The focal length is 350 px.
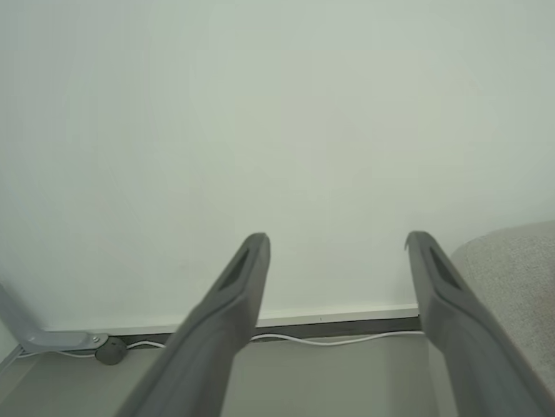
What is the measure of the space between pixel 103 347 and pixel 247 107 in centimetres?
56.1

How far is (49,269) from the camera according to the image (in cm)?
71.6

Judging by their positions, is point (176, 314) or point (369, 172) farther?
point (176, 314)

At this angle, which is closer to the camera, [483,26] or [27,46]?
[483,26]

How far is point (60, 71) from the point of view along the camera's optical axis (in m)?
0.54

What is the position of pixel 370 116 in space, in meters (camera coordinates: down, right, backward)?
(-0.130, 0.132, -0.490)

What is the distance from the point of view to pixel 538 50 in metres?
0.41

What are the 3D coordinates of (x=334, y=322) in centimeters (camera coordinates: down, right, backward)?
(21.3, 10.9, -65.5)

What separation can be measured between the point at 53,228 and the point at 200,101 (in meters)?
0.37

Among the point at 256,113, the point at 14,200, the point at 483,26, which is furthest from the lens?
the point at 14,200

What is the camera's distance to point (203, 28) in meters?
0.48

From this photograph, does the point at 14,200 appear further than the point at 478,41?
Yes

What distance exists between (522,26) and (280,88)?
1.041 ft

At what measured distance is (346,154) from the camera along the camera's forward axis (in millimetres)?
523

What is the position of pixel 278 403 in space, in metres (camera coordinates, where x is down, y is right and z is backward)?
(0.321, 0.003, -0.582)

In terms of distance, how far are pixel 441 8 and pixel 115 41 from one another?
1.395 ft

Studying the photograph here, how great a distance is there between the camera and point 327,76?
47.7 cm

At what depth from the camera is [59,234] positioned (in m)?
0.68

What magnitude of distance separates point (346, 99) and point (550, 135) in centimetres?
29.3

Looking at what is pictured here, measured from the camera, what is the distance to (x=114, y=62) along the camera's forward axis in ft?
1.70

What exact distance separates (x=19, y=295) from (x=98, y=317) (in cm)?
15.7

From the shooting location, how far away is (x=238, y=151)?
54.9 cm

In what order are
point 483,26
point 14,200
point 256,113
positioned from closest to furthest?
point 483,26 < point 256,113 < point 14,200
